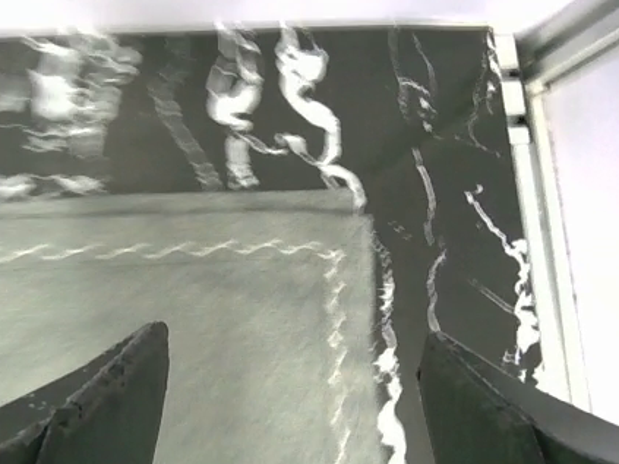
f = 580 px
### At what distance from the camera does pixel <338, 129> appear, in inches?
about 12.5 inches

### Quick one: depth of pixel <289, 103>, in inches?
about 12.3 inches

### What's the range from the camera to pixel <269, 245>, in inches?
about 11.9 inches

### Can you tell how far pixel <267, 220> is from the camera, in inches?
about 11.9 inches

